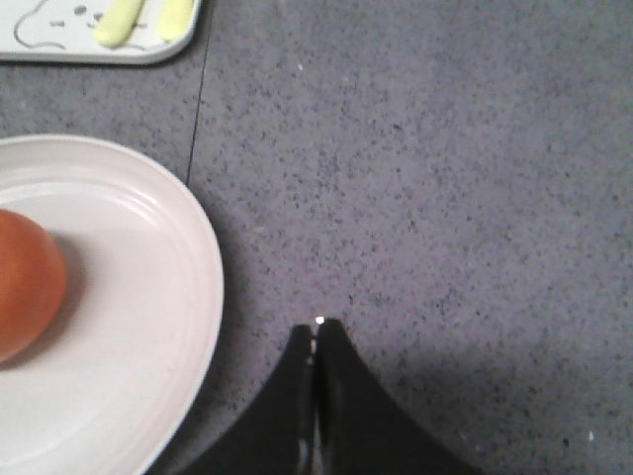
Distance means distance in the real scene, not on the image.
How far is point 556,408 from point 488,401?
3.0 cm

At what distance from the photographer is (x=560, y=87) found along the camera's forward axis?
1.057 ft

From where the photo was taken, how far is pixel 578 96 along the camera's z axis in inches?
12.52

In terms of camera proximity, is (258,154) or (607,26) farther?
(607,26)

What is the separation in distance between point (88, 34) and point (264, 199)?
185 millimetres

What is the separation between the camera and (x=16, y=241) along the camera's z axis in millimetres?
202

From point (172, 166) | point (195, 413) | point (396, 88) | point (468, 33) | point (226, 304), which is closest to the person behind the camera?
point (195, 413)

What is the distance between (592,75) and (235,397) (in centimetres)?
30.3

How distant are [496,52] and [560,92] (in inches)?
2.02

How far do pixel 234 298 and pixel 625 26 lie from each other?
341 mm

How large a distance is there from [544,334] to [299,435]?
202mm

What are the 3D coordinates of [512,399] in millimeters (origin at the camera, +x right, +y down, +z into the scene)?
(89, 78, 220)

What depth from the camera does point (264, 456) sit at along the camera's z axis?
65 millimetres

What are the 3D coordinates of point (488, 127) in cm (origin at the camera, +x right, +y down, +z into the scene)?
(10.8, -6.1, 30.3)

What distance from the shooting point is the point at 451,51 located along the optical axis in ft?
1.114

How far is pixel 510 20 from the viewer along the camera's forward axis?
35.9cm

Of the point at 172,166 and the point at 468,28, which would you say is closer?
the point at 172,166

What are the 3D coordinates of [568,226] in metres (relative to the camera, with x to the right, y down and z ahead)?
(0.139, 0.000, 0.267)

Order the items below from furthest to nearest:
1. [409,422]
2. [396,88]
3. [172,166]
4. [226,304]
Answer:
[396,88] > [172,166] > [226,304] > [409,422]

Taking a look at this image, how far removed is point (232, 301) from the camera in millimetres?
244

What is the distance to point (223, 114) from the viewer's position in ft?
1.008

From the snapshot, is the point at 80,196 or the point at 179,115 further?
the point at 179,115

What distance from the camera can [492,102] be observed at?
315 mm
